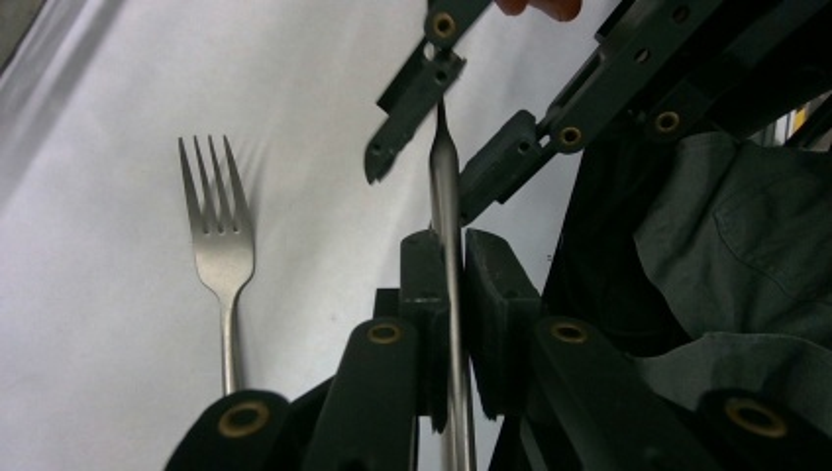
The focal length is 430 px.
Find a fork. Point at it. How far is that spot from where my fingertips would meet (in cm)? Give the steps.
Where the fingertips would meet: at (452, 264), depth ≈ 11.4 cm
Fork: at (220, 230), depth ≈ 17.9 cm
Ahead = object depth − fingertip depth = 17.9 − 11.4 = 6.5 cm
Right of the fingertips ≈ -9.2 cm
Down from the fingertips ≈ -1.0 cm
Distance = √(ahead² + right² + down²) = √(6.5² + (-9.2)² + (-1.0)²) = 11.3 cm
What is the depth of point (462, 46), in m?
0.22
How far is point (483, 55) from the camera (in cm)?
21.9
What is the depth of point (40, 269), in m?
0.16
